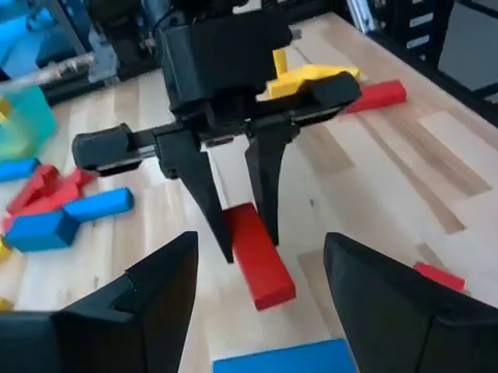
Put a dot at the midpoint of the blue block seen at [39, 232] and the red block seen at [268, 280]: is the blue block seen at [39, 232] to the dot's right or left?
a: left b: right
a
If this photo were flipped left-to-right, would the blue block seen at [39, 232] be to the right or left of the red block seen at [268, 280]?
a: right b: left
a
